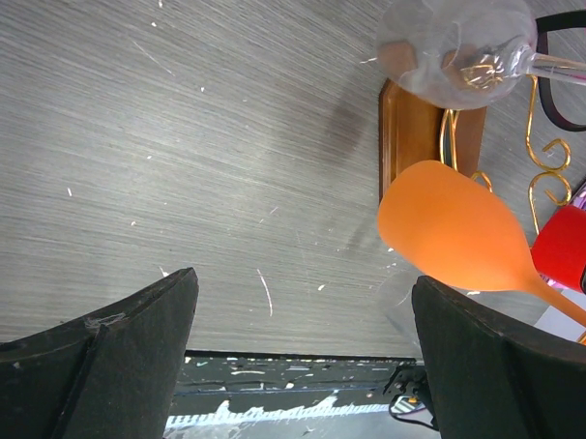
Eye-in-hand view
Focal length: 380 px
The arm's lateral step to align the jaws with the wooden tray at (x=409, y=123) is 105 mm to the right.
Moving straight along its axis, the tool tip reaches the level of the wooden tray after 256 mm.
